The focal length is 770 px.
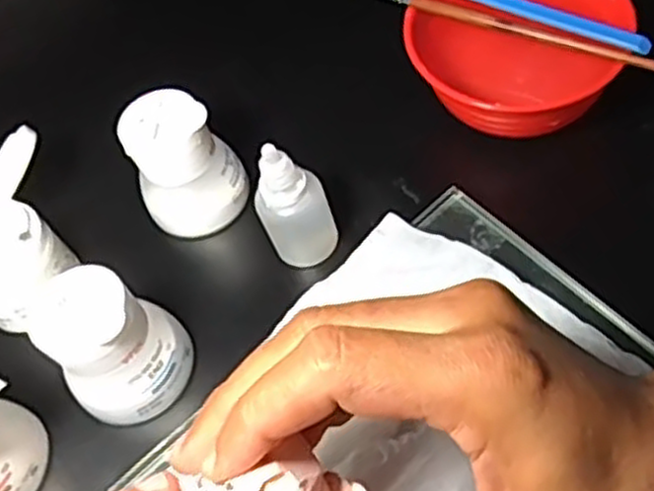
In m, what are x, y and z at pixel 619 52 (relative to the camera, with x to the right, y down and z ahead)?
(0.136, -0.089, 0.335)

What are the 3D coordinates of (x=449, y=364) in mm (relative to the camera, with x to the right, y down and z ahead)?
(31, 30, 194)

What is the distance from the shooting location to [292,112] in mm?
596

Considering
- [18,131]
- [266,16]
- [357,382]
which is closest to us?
[357,382]

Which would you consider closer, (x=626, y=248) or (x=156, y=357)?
(x=156, y=357)

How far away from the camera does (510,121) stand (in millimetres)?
363

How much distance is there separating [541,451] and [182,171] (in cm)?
22.2

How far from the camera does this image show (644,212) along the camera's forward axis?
388 millimetres

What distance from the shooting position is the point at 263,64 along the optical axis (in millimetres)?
594

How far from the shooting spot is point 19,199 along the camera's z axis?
1.201 feet

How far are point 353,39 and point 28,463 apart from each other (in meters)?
0.36

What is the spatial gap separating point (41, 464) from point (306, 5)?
36.6cm

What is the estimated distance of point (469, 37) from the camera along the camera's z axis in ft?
1.27

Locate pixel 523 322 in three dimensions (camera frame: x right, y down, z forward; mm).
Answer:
(55, 21, 210)

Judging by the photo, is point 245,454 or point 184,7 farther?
point 184,7

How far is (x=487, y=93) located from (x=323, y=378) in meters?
0.24

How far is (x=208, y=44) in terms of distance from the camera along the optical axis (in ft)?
1.97

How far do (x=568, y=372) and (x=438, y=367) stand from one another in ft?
0.13

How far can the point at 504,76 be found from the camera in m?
0.39

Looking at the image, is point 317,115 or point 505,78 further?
point 317,115

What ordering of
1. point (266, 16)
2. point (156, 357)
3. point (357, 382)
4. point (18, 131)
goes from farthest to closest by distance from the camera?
point (266, 16) > point (18, 131) > point (156, 357) > point (357, 382)

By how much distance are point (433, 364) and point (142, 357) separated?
17.0 cm

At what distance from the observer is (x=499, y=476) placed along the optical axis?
20.0 cm
